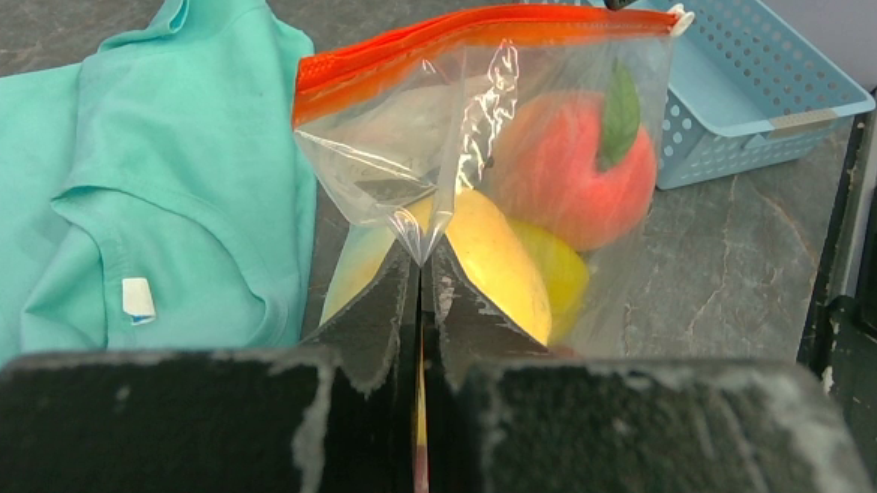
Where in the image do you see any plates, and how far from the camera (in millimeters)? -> This photo doesn't show any plates.
Along the tool's pointing axis, how far past the tip is the yellow plastic lemon at (499,258)? -> 20 millimetres.
Q: how far are the fingertips from the orange-pink plastic peach? -> 109 millimetres.
